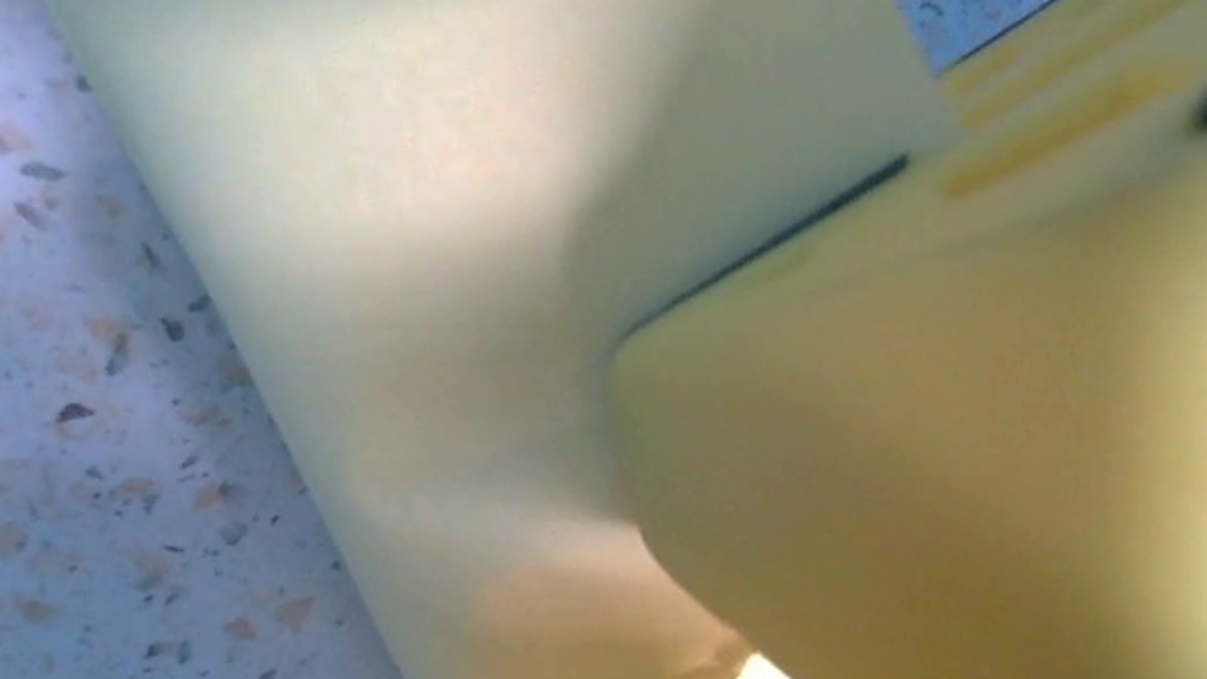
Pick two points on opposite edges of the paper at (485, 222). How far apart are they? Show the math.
Physical size: about 5.5 cm
Edges: (242, 353), (892, 4)
Size in the image = sqrt((892 - 242)^2 + (353 - 4)^2) = 738 px
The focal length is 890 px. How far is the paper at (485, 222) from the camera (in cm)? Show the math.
Depth = focal length * physical size / size in the image = 890 * 5.5 / 738 = 6.6 cm
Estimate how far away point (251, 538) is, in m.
0.08
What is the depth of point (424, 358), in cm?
6.8
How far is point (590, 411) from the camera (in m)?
0.07
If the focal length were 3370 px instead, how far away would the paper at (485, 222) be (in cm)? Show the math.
Depth = focal length * physical size / size in the image = 3370 * 5.5 / 738 = 25.1 cm
